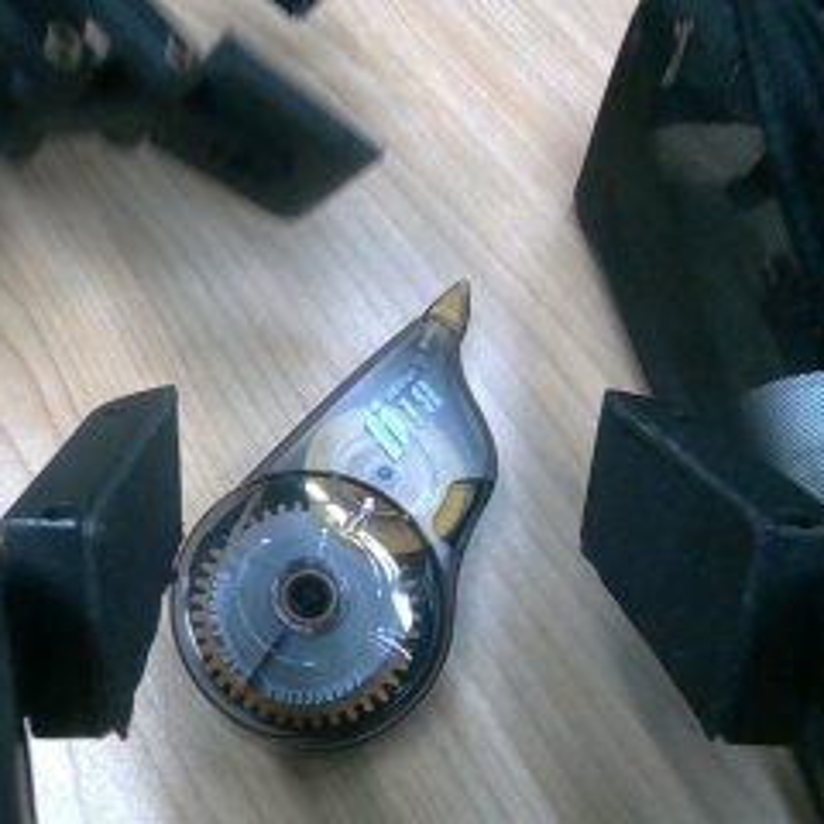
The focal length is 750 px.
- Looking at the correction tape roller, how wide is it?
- 4.4 cm
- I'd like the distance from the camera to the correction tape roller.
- 12.7 cm
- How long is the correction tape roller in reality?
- 7.2 cm
